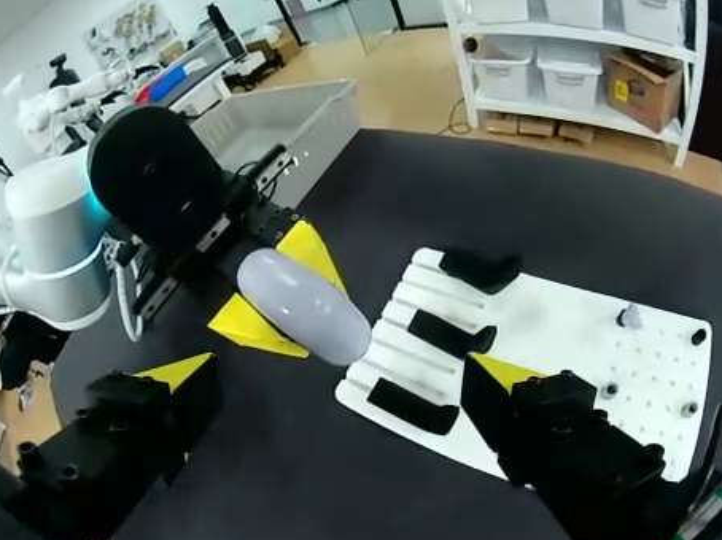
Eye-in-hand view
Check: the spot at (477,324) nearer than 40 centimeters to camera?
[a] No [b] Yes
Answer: [b] Yes
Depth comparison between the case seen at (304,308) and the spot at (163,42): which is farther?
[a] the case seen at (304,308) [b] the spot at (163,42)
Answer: [b] the spot at (163,42)
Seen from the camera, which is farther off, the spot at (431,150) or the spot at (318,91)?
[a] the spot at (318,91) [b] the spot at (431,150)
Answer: [a] the spot at (318,91)
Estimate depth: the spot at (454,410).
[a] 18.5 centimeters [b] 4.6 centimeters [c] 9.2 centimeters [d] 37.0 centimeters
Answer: [a] 18.5 centimeters
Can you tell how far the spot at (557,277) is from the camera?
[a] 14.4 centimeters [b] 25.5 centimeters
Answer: [b] 25.5 centimeters
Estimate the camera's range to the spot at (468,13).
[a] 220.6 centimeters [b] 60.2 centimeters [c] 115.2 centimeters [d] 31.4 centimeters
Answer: [c] 115.2 centimeters
